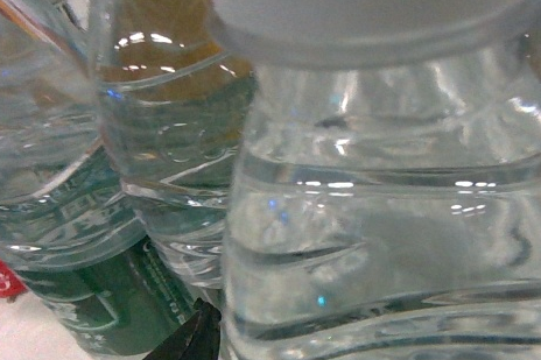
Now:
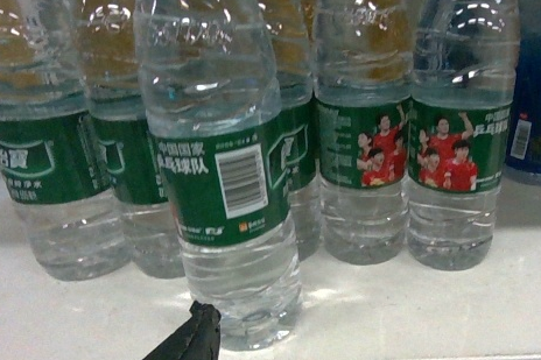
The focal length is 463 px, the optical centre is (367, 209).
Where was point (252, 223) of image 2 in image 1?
out of view
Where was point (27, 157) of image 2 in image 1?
[76, 311]
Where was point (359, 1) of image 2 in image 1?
out of view
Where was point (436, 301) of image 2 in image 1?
out of view
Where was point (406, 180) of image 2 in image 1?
out of view
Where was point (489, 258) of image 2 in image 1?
out of view
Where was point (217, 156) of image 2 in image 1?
out of view
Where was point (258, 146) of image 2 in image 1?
out of view
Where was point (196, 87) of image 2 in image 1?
out of view
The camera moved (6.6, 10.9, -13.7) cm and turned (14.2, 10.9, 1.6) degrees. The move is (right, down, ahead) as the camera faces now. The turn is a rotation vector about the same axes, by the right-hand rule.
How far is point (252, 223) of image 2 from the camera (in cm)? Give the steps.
In image 1: out of view, so can't triangulate
Depth by eye ≈ 21.9 cm
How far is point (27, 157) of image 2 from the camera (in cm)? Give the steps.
In image 1: (76, 311)
Lens distortion: too large to triangulate
Depth by eye ≈ 26.7 cm
